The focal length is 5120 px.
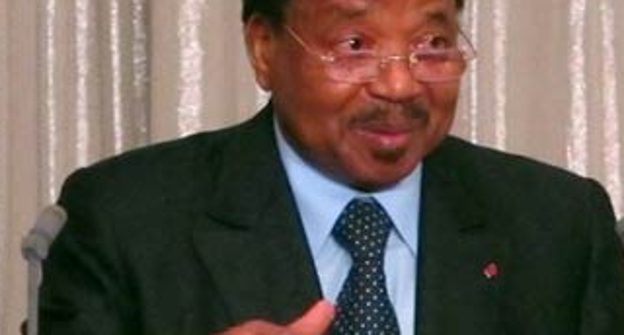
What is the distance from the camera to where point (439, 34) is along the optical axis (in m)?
6.75

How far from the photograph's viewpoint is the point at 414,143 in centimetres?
673

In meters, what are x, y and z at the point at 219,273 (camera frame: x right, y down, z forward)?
(-0.12, 0.14, 6.62)

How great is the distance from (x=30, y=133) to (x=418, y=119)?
2.69 meters

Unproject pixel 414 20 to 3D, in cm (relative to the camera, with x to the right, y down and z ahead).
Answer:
(13, -19, 672)

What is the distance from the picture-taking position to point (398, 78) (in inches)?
263

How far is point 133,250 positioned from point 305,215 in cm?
29

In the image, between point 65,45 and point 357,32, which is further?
point 65,45

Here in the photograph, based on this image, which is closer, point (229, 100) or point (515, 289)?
point (515, 289)

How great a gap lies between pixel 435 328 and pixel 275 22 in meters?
0.61

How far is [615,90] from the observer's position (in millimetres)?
9405

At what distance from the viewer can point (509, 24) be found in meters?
9.39

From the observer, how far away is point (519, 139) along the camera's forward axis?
9374 millimetres

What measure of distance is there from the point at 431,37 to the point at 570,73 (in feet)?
8.76

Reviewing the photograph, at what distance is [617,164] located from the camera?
941 centimetres

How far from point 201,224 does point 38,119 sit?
2.62 meters

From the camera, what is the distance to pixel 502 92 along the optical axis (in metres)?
9.37

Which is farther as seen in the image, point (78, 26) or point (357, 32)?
point (78, 26)

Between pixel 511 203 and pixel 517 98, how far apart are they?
2342 mm

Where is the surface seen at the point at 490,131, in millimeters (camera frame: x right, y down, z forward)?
(326, -66, 9351)

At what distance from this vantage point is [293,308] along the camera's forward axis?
6589 millimetres
